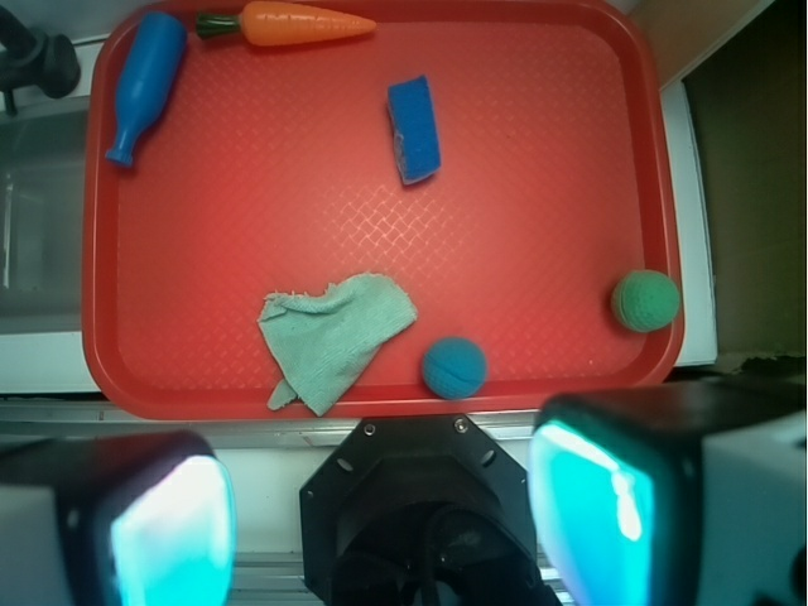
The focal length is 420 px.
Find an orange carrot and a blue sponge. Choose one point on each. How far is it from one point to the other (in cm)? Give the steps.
Orange carrot: pixel (297, 22), depth ≈ 28.0 cm
Blue sponge: pixel (414, 128), depth ≈ 27.3 cm
Gap across the image ≈ 11.5 cm
Depth gap = 28.0 − 27.3 = 0.7 cm
Straight-line distance = √(gap across the image² + depth gap²) = √(11.5² + 0.7²) = 11.5 cm
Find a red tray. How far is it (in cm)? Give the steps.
Pixel: (227, 227)
Edge pixels: (85, 210), (673, 210)
Span in the image = 673 − 85 = 588 px
True span ≈ 41.5 cm
Depth = focal length × true span / span in the image = 420 × 41.5 / 588 = 29.6 cm
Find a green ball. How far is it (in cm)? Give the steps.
Pixel: (645, 301)
Edge pixels: (611, 301), (681, 301)
Span in the image = 681 − 611 = 70 px
True span ≈ 4.4 cm
Depth = focal length × true span / span in the image = 420 × 4.4 / 70 = 26.4 cm
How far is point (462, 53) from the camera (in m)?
0.301
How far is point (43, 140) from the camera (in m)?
0.289
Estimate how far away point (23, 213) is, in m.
0.285
